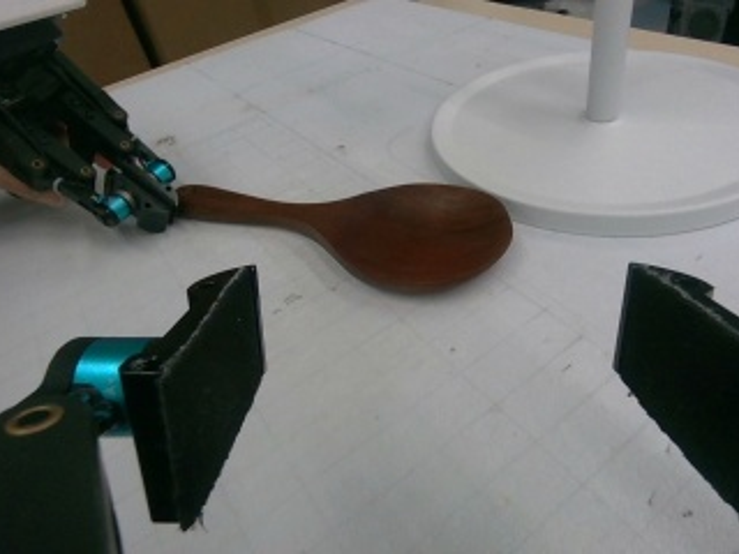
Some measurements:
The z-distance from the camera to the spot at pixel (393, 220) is 26 cm.
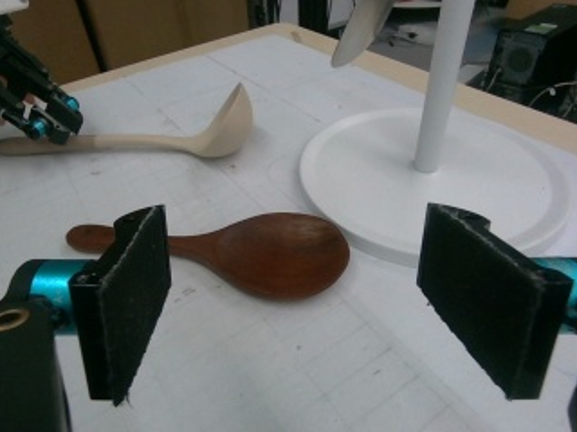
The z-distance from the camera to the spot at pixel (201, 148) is 38 cm.
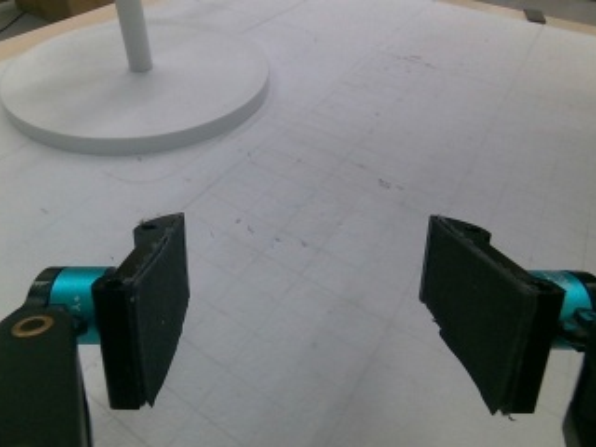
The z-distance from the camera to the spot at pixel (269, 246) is 21 cm.
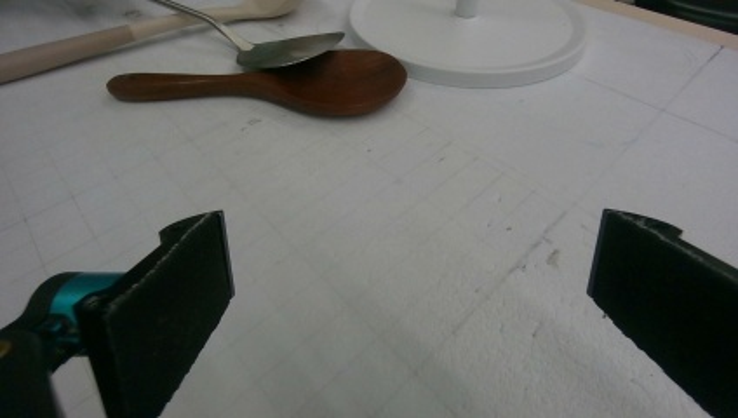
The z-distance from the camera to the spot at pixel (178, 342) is 7 cm.
